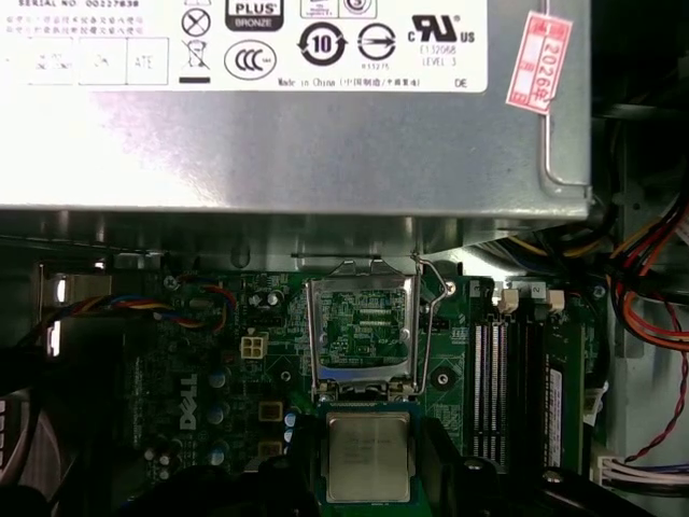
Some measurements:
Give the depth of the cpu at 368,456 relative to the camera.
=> The camera is 15.2 cm from the cpu at 368,456.
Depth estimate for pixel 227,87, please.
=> 6.3 cm, roughly.
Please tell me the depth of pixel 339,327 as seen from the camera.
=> Close to 20.4 cm.
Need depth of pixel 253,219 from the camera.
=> Roughly 7.3 cm from the viewpoint.
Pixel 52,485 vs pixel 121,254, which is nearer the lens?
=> Pixel 52,485 is closer to the camera.
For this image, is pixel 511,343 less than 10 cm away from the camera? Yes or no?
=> no
